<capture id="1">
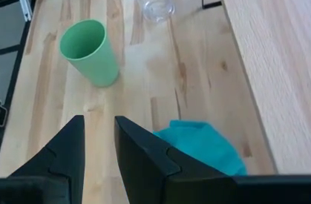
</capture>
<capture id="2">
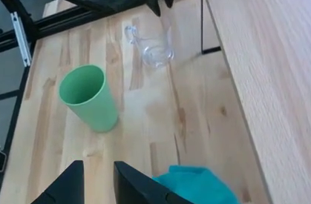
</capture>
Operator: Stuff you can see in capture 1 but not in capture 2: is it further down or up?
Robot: Down
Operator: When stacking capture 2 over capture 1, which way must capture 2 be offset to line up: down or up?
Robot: Up
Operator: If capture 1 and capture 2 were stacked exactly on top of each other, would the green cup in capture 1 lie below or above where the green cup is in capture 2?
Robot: Above
